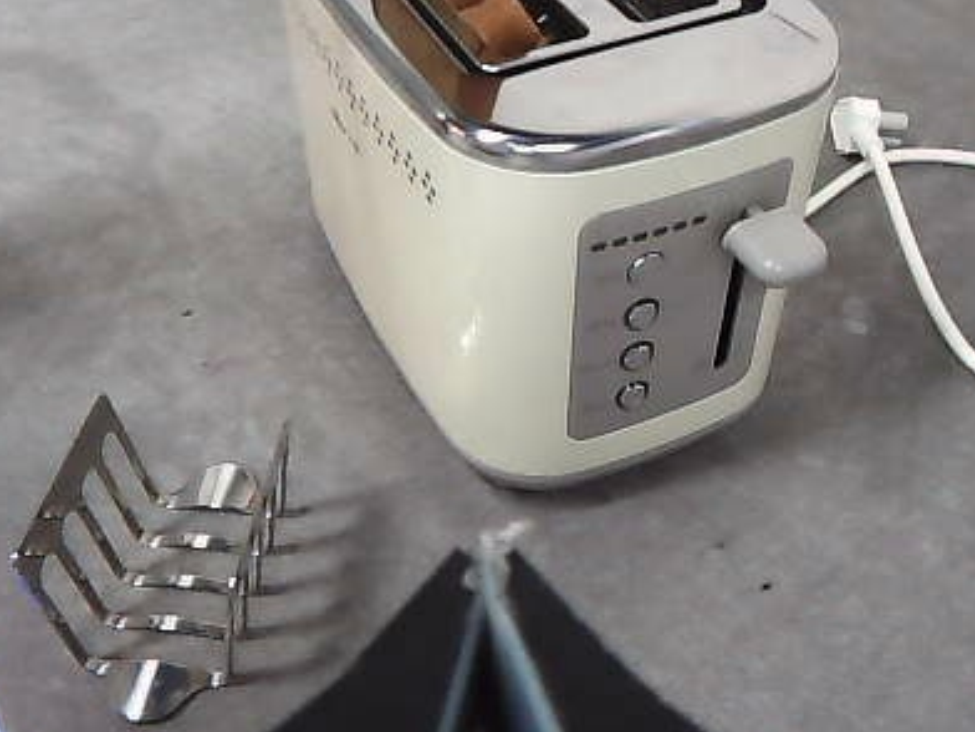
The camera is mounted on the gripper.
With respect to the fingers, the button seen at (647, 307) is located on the right.
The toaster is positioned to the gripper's right.
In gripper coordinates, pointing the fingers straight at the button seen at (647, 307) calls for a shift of 0.051 metres right and 0.055 metres down.
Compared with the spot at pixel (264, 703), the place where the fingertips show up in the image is higher.
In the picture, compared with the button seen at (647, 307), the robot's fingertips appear lower.
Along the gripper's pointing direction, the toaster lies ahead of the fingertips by 0.232 metres.
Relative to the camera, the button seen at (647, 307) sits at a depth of 0.392 metres.
